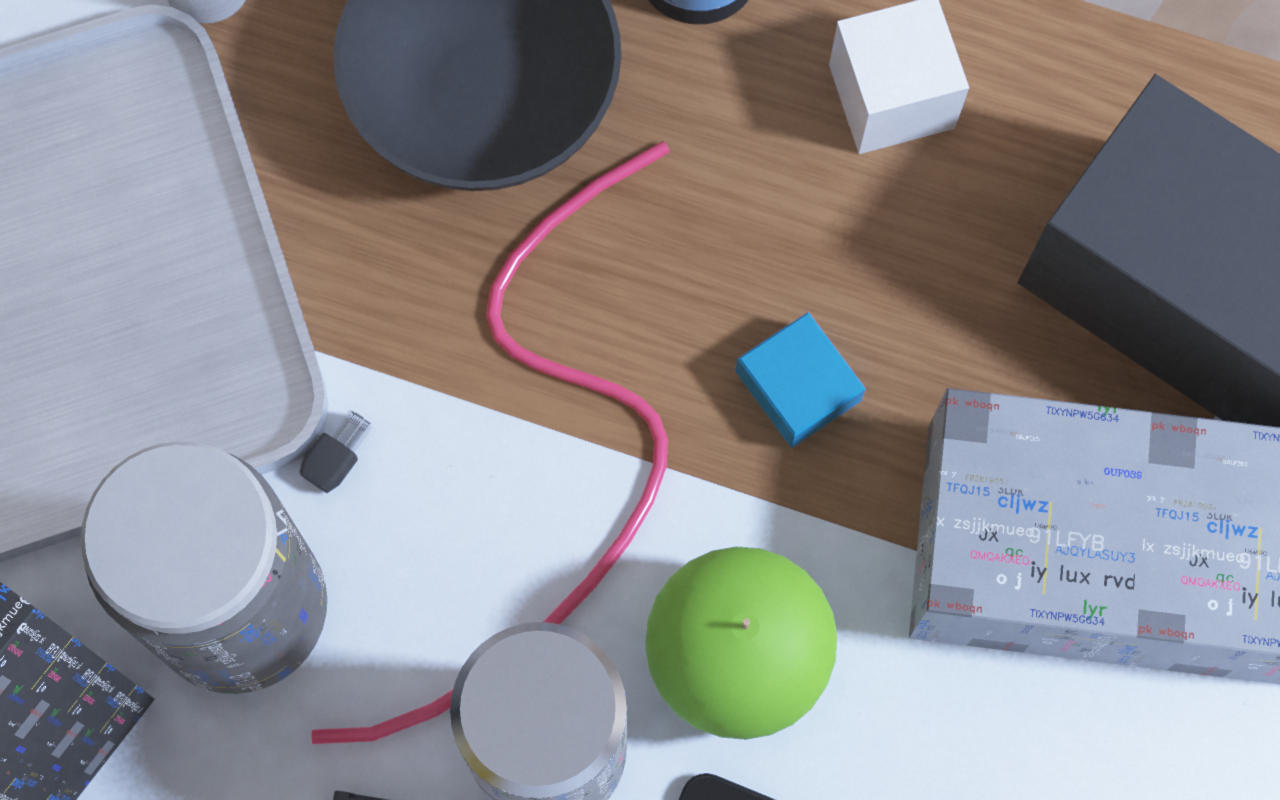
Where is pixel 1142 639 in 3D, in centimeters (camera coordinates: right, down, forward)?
(20.3, 9.7, 92.8)

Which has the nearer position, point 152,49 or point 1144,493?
point 1144,493

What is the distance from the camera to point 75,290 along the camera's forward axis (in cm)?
102.7

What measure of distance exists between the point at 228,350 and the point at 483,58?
0.585ft

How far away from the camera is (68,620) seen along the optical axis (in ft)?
3.25

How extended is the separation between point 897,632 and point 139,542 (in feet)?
1.08

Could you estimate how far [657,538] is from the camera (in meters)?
1.00

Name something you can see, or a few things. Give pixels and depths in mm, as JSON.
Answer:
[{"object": "bowl", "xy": [477, 84], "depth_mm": 1054}, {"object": "block", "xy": [799, 379], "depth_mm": 998}]

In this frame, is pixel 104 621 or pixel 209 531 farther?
pixel 104 621

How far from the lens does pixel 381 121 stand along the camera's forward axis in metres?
1.03

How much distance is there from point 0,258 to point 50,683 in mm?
260

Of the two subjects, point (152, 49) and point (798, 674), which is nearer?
point (798, 674)

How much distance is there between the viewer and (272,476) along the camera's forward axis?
1008 mm

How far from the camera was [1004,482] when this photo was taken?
3.095ft

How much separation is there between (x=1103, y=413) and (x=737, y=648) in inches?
7.19

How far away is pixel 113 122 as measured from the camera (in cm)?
104.9

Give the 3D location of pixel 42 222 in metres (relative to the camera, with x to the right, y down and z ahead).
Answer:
(-0.269, -0.080, 1.036)

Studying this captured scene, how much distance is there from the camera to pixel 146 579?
2.779ft
